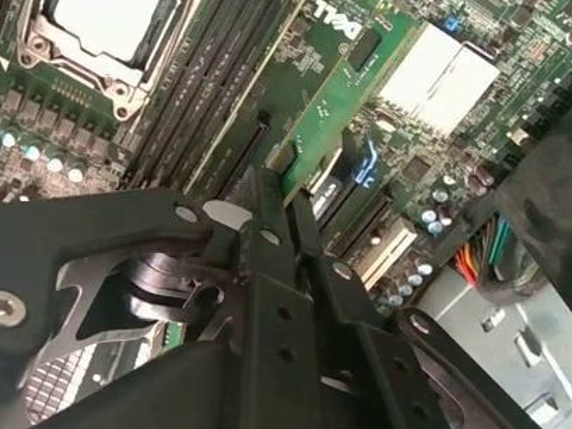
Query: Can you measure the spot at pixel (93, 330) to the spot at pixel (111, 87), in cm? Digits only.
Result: 20.9
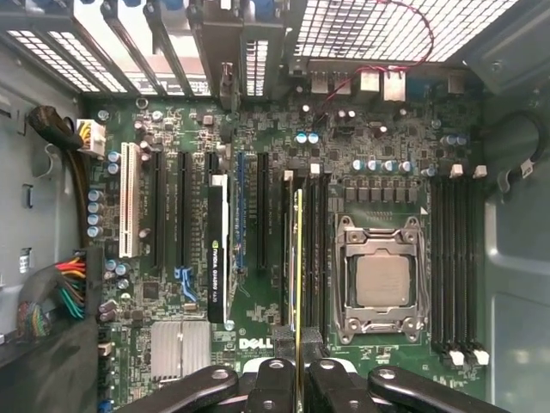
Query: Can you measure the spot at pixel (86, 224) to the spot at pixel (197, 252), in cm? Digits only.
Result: 8.6
